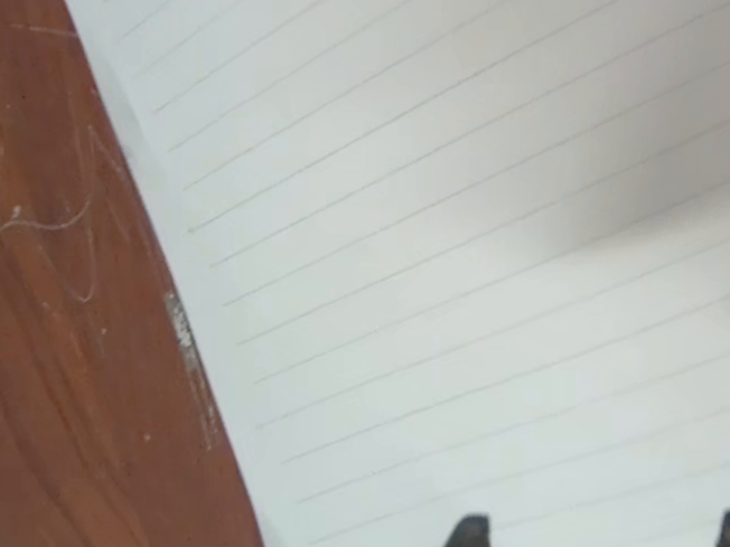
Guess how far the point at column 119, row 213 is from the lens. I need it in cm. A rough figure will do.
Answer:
19 cm
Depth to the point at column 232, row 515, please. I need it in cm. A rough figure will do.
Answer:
20 cm
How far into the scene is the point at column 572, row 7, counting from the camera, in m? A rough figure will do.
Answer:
0.13 m
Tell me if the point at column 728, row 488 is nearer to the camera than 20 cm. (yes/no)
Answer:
Yes
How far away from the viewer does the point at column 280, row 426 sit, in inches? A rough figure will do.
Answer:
7 in
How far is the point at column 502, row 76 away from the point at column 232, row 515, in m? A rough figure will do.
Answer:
0.11 m
